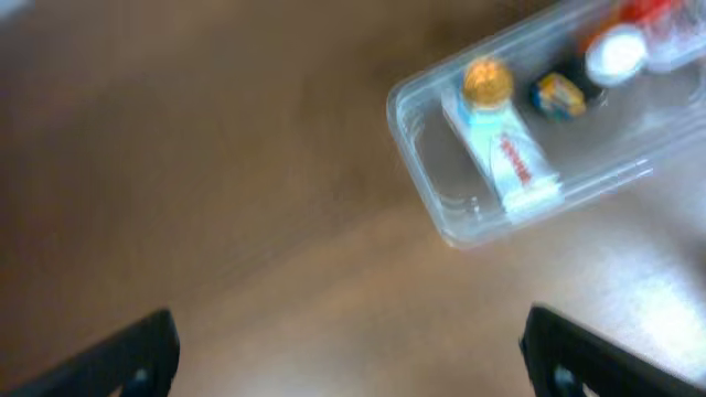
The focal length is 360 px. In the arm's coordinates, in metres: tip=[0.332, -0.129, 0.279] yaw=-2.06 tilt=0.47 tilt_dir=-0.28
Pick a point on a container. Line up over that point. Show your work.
Container: pixel (603, 147)
Going straight down, the gripper lands at: (381, 231)
Gap right in the picture ≈ 0.225 m
Gap up in the picture ≈ 0.089 m
Picture right, in the arm's axes = (cos(yaw), sin(yaw)) = (cos(-2.06), sin(-2.06)) = (-0.470, -0.883)
Picture up, in the arm's axes = (-sin(yaw), cos(yaw)) = (0.883, -0.470)
Move = gap right · picture right + gap up · picture up = 0.225 · (-0.470, -0.883) + 0.089 · (0.883, -0.470) = (-0.027, -0.241) m
Goal = tip + move = (0.332, -0.129) + (-0.027, -0.241) = (0.305, -0.370) m
Distance to move = √((-0.027)² + (-0.241)²) = 0.243 m
Lined up already (within 0.02 m)? 0.243 ≥ 0.02, so no
